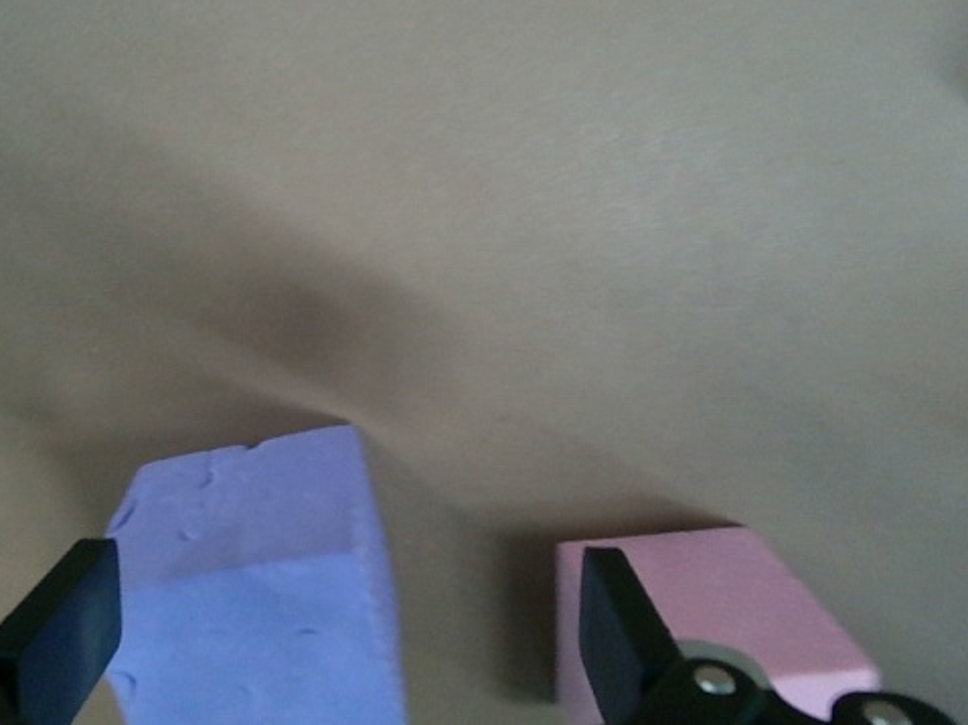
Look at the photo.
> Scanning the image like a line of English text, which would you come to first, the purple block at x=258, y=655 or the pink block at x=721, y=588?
the purple block
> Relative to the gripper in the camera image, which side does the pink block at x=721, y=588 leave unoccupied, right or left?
left
